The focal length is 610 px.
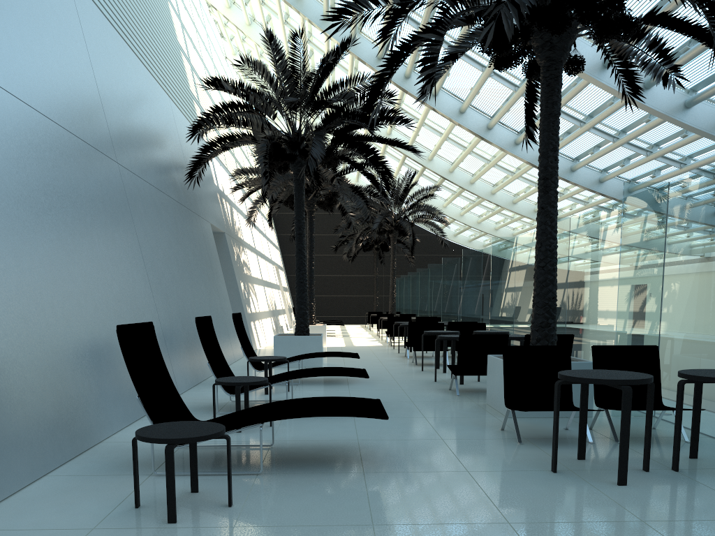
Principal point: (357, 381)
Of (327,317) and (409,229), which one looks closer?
(409,229)

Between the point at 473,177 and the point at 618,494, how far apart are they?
71.0 feet

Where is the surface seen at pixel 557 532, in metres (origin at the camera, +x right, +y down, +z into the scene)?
(1.16, 0.87, 3.52)

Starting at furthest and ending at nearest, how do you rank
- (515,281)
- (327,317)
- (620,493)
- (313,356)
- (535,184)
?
(327,317) > (535,184) > (515,281) > (313,356) > (620,493)

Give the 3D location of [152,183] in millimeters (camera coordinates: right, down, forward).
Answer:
(-3339, -3228, 9919)

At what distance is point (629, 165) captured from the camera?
16732 mm

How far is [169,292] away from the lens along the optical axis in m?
9.44

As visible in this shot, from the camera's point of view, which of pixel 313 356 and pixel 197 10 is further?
pixel 197 10

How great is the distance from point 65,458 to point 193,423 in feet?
5.45

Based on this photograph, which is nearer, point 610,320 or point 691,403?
point 691,403

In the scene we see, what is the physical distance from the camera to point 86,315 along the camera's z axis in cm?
612

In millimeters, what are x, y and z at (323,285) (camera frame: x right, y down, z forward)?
(-2073, -5845, 37268)

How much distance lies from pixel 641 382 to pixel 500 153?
17525 millimetres

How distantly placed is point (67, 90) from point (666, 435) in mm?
7575

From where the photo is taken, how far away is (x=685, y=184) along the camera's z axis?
6434 millimetres

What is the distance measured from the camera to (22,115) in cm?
569

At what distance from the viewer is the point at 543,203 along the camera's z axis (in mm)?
7242

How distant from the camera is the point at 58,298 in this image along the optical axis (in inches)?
219

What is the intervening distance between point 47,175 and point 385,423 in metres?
4.21

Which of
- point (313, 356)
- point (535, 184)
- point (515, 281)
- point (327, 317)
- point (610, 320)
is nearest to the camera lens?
point (610, 320)

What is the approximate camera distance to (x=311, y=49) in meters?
22.1

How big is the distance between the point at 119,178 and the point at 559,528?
24.1 ft

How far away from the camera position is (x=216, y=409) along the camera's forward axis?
7.22 metres
